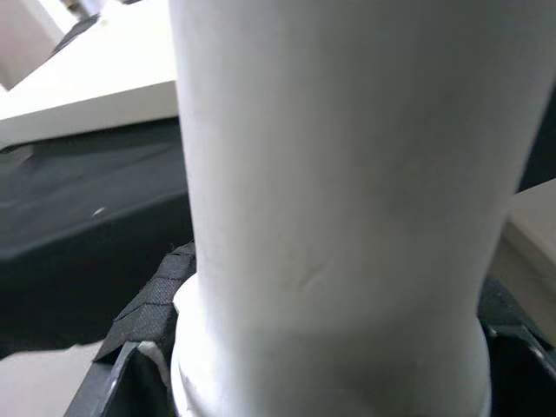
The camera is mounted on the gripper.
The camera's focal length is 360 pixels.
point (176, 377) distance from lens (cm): 6.3
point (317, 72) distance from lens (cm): 4.6
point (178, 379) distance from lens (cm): 6.3
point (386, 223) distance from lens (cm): 5.3
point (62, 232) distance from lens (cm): 21.7
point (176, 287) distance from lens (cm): 7.3
